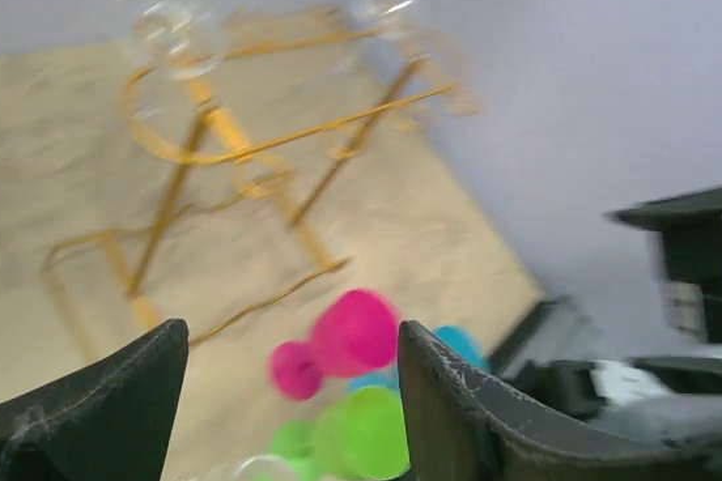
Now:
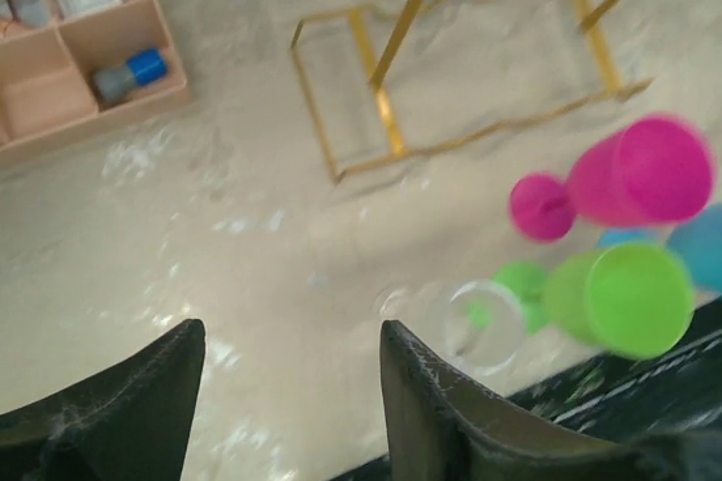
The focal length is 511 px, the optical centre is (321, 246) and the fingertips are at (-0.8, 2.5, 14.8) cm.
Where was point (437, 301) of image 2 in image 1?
out of view
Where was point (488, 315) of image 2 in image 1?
out of view
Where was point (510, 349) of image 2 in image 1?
out of view
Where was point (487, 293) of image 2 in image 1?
[265, 463]
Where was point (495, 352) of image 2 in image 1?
out of view
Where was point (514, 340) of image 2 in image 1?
out of view
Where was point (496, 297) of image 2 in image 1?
[273, 465]
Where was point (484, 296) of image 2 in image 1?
[263, 466]
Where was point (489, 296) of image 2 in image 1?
[267, 465]
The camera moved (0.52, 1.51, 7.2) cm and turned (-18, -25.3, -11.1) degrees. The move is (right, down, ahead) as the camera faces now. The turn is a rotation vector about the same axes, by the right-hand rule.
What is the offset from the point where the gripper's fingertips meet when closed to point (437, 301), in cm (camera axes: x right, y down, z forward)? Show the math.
Same point in image 1: out of view, so can't triangulate
Depth by eye: about 36.6 cm
Right of the camera = (x - centre x) * depth / focal length = (437 - 321) * 36.6 / 511 = 8.3 cm
Down from the camera = (y - centre y) * depth / focal length = (301 - 246) * 36.6 / 511 = 3.9 cm
Offset = (right, down, depth) - fingertips = (8.3, 3.9, 36.6) - (-0.8, 2.5, 14.8) = (9.1, 1.4, 21.8) cm
Between the fingers? no
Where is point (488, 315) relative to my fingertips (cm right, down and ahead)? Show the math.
Same point in image 1: out of view, so can't triangulate
Depth by eye: about 35.9 cm
Right of the camera = (x - centre x) * depth / focal length = (488 - 321) * 35.9 / 511 = 11.7 cm
Down from the camera = (y - centre y) * depth / focal length = (315 - 246) * 35.9 / 511 = 4.8 cm
Offset = (right, down, depth) - fingertips = (11.7, 4.8, 35.9) - (-0.8, 2.5, 14.8) = (12.5, 2.3, 21.1) cm
Between the fingers? no
